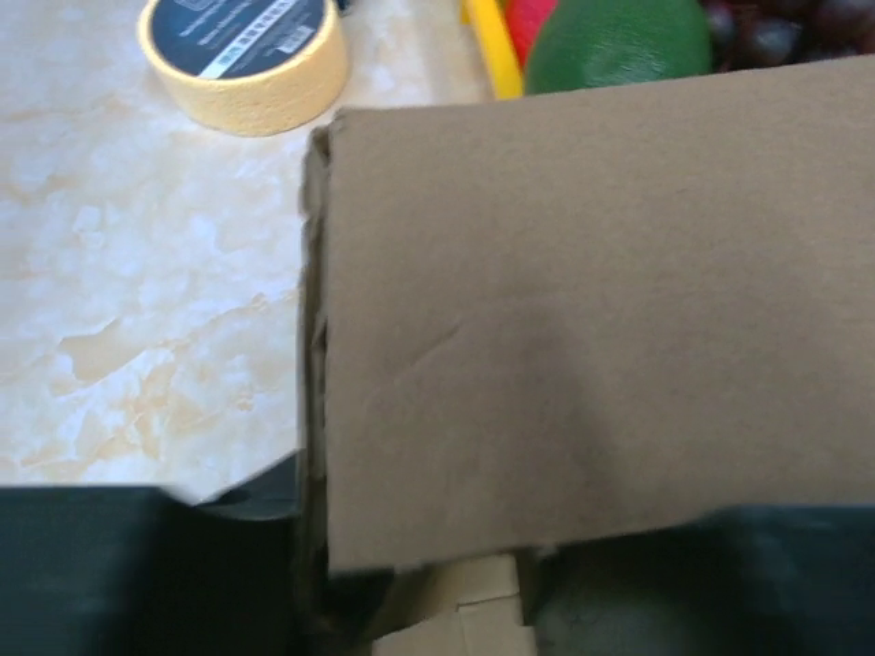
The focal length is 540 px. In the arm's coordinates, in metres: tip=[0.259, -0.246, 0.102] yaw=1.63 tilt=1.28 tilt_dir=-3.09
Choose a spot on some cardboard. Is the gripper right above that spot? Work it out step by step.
Cardboard: at (591, 304)
Going straight down, the gripper lands at: (447, 397)
Gap right in the image ≈ 0.015 m
Gap up in the image ≈ -0.016 m, ignoring height (the point only appears above the landing spot because of the viewpoint)
Image right, in the arm's axes = (cos(yaw), sin(yaw)) = (cos(1.63), sin(1.63)) = (-0.059, 0.998)
Image up, in the arm's axes = (-sin(yaw), cos(yaw)) = (-0.998, -0.059)
Move = gap right * image right + gap up * image up = 0.015 * (-0.059, 0.998) + (-0.016) * (-0.998, -0.059) = (0.015, 0.016) m
New position = tip + move = (0.259, -0.246) + (0.015, 0.016) = (0.274, -0.230) m
Length of the move = sqrt(0.015^2 + 0.016^2) = 0.022 m
Lined up (within 0.02 m)? 0.022 >= 0.02, so no
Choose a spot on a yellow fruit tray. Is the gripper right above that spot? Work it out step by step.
Yellow fruit tray: at (496, 48)
Going straight down, the gripper lands at: (447, 397)
Gap right in the image ≈ 0.022 m
Gap up in the image ≈ 0.166 m
Image right, in the arm's axes = (cos(yaw), sin(yaw)) = (cos(1.63), sin(1.63)) = (-0.059, 0.998)
Image up, in the arm's axes = (-sin(yaw), cos(yaw)) = (-0.998, -0.059)
Move = gap right * image right + gap up * image up = 0.022 * (-0.059, 0.998) + 0.166 * (-0.998, -0.059) = (-0.167, 0.012) m
New position = tip + move = (0.259, -0.246) + (-0.167, 0.012) = (0.092, -0.234) m
Length of the move = sqrt((-0.167)^2 + 0.012^2) = 0.167 m
Lined up (within 0.02 m)? 0.167 >= 0.02, so no
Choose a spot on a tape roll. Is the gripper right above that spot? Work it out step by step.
Tape roll: at (238, 99)
Going straight down, the gripper lands at: (447, 397)
Gap right in the image ≈ -0.108 m
Gap up in the image ≈ 0.175 m
Image right, in the arm's axes = (cos(yaw), sin(yaw)) = (cos(1.63), sin(1.63)) = (-0.059, 0.998)
Image up, in the arm's axes = (-sin(yaw), cos(yaw)) = (-0.998, -0.059)
Move = gap right * image right + gap up * image up = -0.108 * (-0.059, 0.998) + 0.175 * (-0.998, -0.059) = (-0.168, -0.118) m
New position = tip + move = (0.259, -0.246) + (-0.168, -0.118) = (0.091, -0.364) m
Length of the move = sqrt((-0.168)^2 + (-0.118)^2) = 0.205 m
Lined up (within 0.02 m)? 0.205 >= 0.02, so no
